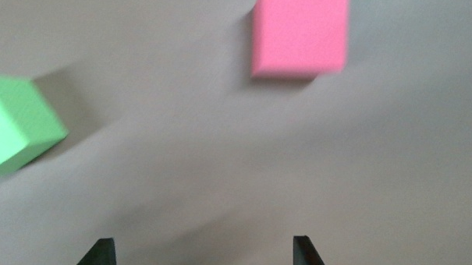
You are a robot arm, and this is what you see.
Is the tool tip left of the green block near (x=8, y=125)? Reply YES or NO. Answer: NO.
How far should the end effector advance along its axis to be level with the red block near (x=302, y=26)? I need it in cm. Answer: 6.3 cm.
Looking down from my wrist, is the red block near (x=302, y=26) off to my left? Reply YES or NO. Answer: NO.
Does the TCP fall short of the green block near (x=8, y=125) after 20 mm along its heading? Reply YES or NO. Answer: YES.
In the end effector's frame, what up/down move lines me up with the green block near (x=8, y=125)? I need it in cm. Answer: Up: 5.7 cm.
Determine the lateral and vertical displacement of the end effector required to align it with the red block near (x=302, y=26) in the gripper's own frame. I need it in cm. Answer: Right: 6.5 cm, up: 12.7 cm.
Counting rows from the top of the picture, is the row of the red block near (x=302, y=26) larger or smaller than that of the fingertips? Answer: Smaller.
